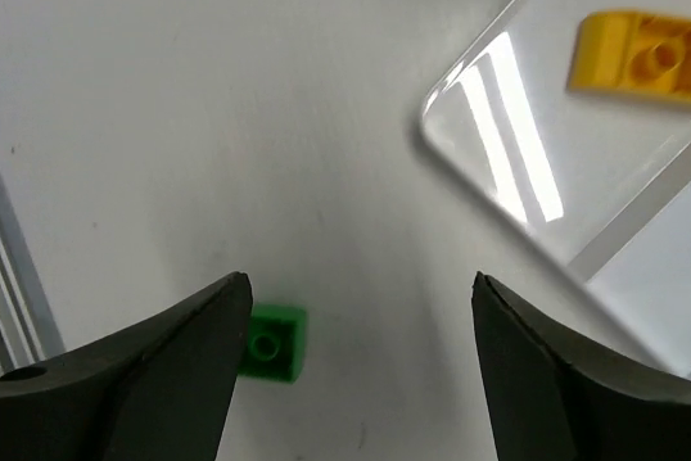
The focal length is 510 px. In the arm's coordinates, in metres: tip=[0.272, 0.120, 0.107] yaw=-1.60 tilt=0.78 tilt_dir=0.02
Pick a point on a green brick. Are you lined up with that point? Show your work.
Green brick: at (274, 343)
Where the gripper would land if it went straight down: (380, 242)
Error right in the picture ≈ -0.049 m
Error up in the picture ≈ -0.046 m
Picture right, in the arm's axes = (cos(yaw), sin(yaw)) = (cos(-1.60), sin(-1.60)) = (-0.029, -1.000)
Picture up, in the arm's axes = (-sin(yaw), cos(yaw)) = (1.000, -0.029)
Move = error right × picture right + error up × picture up = -0.049 × (-0.029, -1.000) + (-0.046) × (1.000, -0.029) = (-0.045, 0.050) m
Goal = tip + move = (0.272, 0.120) + (-0.045, 0.050) = (0.227, 0.170) m
Length of the move = √((-0.045)² + 0.050²) = 0.067 m
Lined up (within 0.02 m)? 0.067 ≥ 0.02, so no
